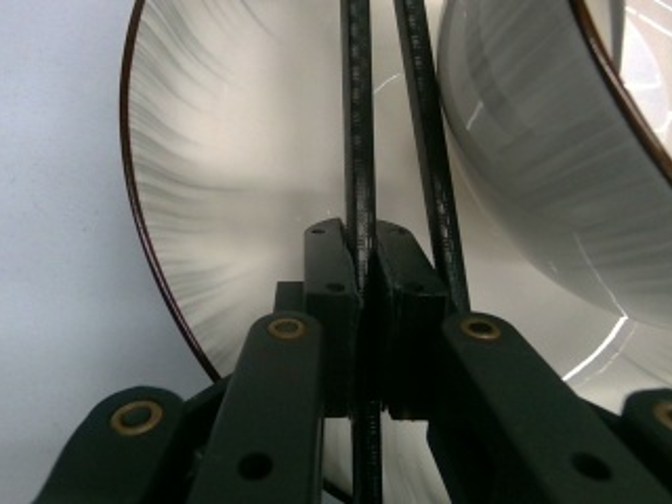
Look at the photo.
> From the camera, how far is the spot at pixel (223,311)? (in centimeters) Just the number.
9.9
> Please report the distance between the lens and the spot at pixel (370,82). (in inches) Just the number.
3.5
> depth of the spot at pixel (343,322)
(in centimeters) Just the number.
7.6
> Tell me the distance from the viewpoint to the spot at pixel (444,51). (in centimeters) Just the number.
8.4
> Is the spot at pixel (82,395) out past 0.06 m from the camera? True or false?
True
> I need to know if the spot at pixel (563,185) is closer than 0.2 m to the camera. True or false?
True
